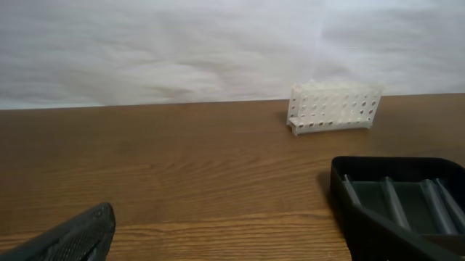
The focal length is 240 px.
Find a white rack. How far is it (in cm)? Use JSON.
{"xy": [331, 106], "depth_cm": 46.9}
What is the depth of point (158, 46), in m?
0.550
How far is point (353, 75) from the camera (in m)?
0.635
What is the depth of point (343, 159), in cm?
34.8
